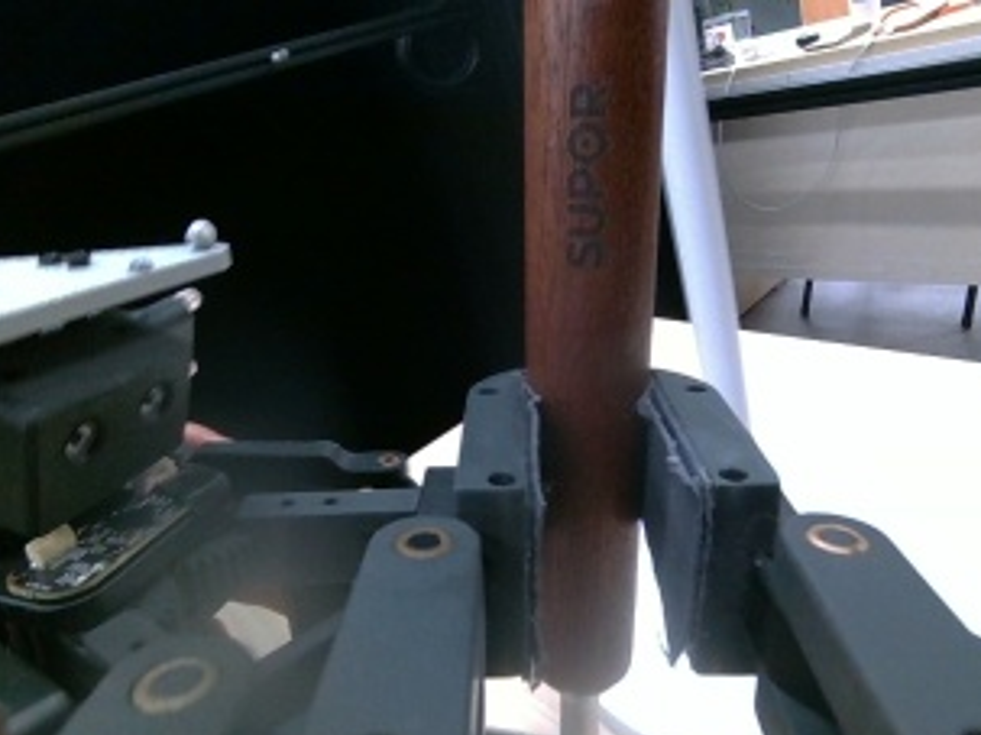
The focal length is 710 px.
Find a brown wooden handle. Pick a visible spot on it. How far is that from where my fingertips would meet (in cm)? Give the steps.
Where the fingertips would meet: pixel (579, 429), depth ≈ 11.2 cm
Brown wooden handle: pixel (594, 40), depth ≈ 8.4 cm
Ahead = object depth − fingertip depth = 8.4 − 11.2 = -2.8 cm
Right of the fingertips ≈ 0.0 cm
Down from the fingertips ≈ -4.8 cm
Total distance = √(ahead² + right² + down²) = √((-2.8)² + 0.0² + (-4.8)²) = 5.6 cm
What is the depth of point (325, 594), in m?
0.16
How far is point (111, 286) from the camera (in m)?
0.14
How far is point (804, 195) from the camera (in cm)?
157.0
